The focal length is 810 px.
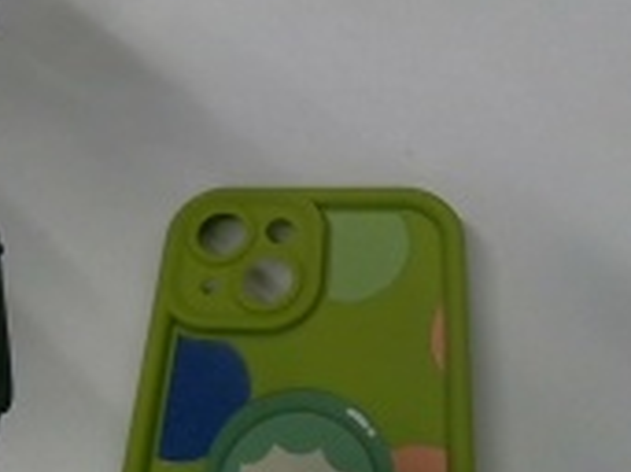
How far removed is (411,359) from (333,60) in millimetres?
105

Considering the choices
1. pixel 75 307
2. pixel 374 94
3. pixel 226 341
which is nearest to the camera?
pixel 226 341

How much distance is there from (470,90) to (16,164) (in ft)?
0.449

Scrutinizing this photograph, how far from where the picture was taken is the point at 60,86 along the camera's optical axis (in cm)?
25.3

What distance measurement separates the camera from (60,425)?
7.72 inches

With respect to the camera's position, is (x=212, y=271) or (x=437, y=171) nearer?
(x=212, y=271)

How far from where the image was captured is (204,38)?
0.257 meters

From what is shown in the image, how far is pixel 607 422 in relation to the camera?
18.2 cm

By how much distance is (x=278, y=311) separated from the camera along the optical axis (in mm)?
191

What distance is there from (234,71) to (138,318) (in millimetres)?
85

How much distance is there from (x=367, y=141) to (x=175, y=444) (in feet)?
0.326

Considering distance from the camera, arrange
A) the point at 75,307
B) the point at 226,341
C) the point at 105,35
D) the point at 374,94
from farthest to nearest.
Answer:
the point at 105,35
the point at 374,94
the point at 75,307
the point at 226,341

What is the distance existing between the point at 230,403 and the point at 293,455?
1.9cm

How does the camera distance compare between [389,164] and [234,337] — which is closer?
[234,337]

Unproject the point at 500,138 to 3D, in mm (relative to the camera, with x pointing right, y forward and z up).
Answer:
(52, 225, 28)

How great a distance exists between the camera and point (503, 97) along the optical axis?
0.762 ft

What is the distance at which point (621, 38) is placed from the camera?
239 mm

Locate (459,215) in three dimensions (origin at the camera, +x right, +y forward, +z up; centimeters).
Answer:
(3.8, 21.4, 0.6)

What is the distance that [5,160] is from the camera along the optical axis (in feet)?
0.788

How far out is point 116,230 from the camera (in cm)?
22.3

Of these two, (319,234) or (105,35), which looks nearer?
(319,234)

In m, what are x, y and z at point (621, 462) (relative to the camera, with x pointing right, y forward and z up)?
(0.067, 0.178, -0.049)

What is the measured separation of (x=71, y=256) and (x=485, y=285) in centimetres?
11.1
